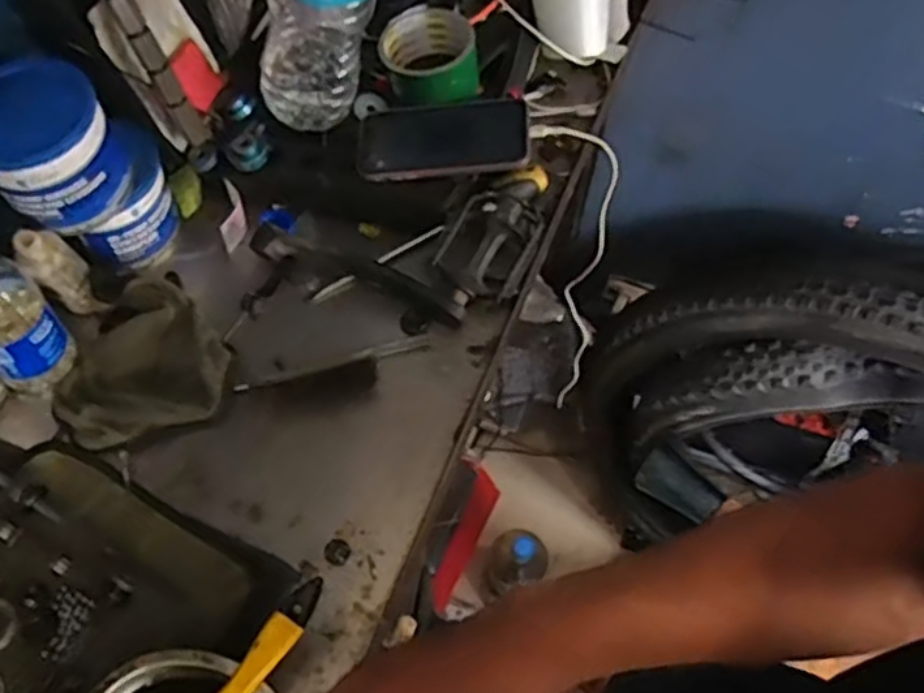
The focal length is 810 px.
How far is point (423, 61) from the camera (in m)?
0.718
